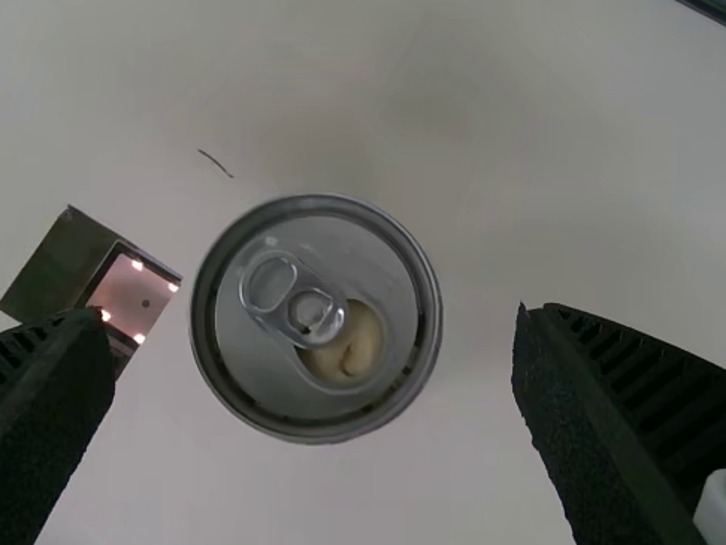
Measured from the camera, the spot at [312, 76] is twelve inches away.
The distance from the spot at [661, 244] to the spot at [454, 220] is four inches.
Straight-line distance, the spot at [661, 402] to the spot at [150, 377]: nine inches.
The straight-line distance between the spot at [523, 468] and the spot at [312, 76] is eight inches.
The scene depth at the spot at [150, 377] is eleven inches.
Along the camera's viewing axis, the spot at [661, 402] is three inches out.
The camera's distance to the spot at [454, 220] comes out to eleven inches.
The spot at [523, 468] has a depth from the camera of ten inches.
